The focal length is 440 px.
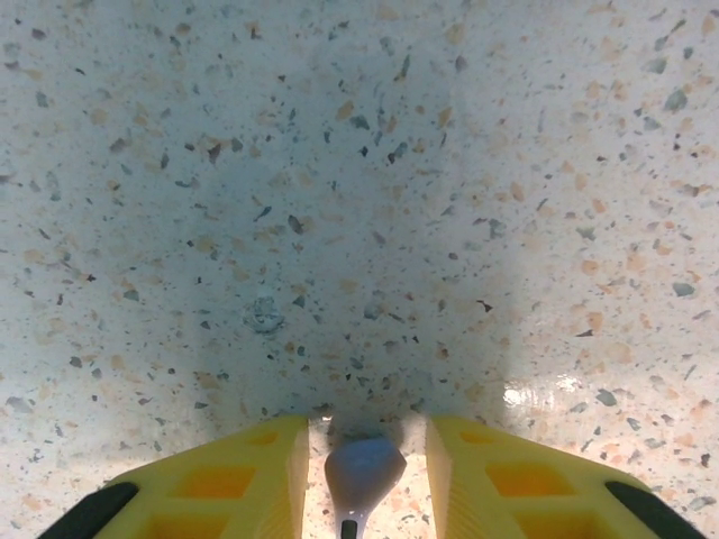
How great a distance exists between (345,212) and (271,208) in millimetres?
13

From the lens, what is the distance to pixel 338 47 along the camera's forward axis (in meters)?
0.072

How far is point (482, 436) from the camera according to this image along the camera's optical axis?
7.9 cm

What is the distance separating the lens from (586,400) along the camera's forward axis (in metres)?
0.092

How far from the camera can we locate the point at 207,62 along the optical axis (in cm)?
7.3

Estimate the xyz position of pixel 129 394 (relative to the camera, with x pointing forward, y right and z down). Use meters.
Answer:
(0.091, -0.048, 0.025)

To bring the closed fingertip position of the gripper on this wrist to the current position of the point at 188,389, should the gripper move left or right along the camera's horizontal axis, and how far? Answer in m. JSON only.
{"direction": "left", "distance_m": 0.037}

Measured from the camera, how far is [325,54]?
72 millimetres

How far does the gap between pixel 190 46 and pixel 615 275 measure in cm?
8.6

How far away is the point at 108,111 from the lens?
75 millimetres

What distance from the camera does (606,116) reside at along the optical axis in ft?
0.247

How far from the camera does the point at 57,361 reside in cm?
8.9

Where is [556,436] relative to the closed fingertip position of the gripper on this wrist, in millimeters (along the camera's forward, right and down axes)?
(1, 41, 0)

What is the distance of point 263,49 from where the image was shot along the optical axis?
72 millimetres

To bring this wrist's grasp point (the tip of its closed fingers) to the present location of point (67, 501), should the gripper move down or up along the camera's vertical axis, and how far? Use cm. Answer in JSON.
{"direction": "down", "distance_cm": 1.7}

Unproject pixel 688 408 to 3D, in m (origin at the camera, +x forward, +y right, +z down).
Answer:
(0.093, 0.070, 0.029)

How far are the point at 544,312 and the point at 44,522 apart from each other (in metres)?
0.121

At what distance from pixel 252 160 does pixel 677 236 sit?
8.0cm

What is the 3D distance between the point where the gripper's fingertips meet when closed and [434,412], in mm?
15

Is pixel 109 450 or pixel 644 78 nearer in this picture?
pixel 644 78

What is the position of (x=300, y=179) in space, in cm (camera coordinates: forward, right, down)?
(7.8, -1.1, -1.7)

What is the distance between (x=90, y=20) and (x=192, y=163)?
0.088 feet
